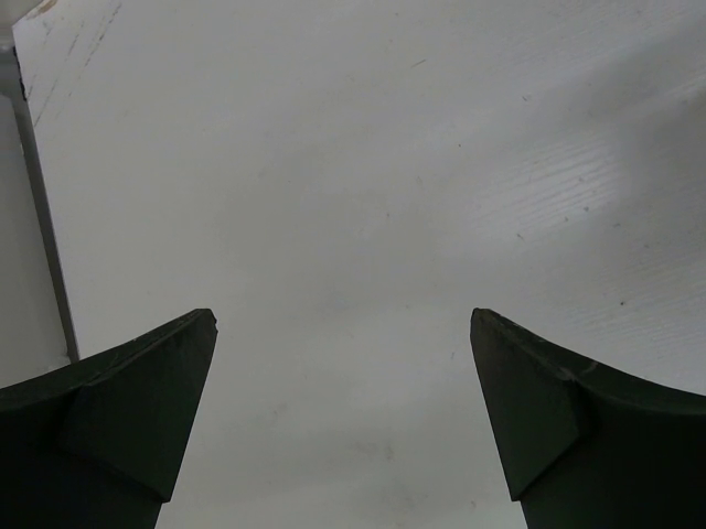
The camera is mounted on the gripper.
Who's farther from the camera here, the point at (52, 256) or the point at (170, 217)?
The point at (52, 256) is the more distant one.

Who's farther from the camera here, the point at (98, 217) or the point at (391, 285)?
The point at (98, 217) is the more distant one.

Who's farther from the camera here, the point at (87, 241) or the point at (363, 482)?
The point at (87, 241) is the more distant one.

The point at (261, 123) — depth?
0.361 metres from the camera.

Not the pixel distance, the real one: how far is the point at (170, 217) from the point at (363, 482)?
They're about 0.279 metres apart.

